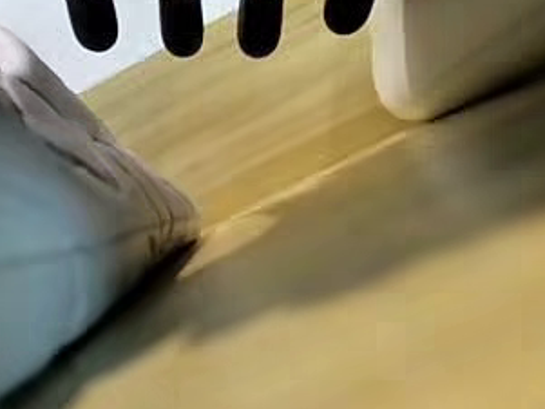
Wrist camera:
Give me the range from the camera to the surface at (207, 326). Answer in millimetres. 74 mm
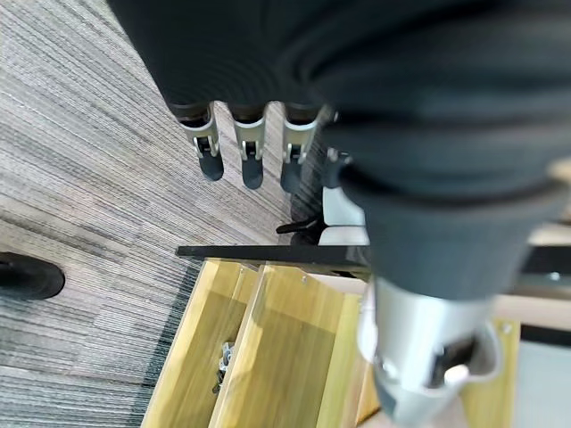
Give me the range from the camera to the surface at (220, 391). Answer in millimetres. 368 mm
